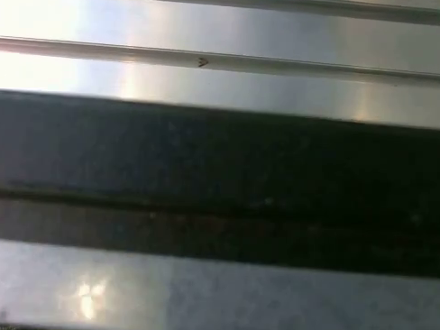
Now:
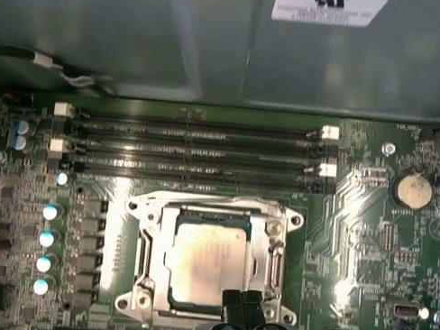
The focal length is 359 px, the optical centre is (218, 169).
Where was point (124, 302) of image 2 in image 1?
out of view
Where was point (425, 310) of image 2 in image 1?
out of view
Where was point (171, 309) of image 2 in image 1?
out of view
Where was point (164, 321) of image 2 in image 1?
out of view
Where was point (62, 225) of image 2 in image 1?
out of view
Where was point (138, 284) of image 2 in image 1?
out of view
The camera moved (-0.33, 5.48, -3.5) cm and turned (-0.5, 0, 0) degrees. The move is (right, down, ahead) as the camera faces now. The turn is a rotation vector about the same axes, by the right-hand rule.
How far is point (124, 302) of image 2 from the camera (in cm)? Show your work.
Same point in image 1: out of view, so can't triangulate
Depth ≈ 20.2 cm
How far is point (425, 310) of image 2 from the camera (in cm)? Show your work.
Same point in image 1: out of view, so can't triangulate
Depth ≈ 19.1 cm
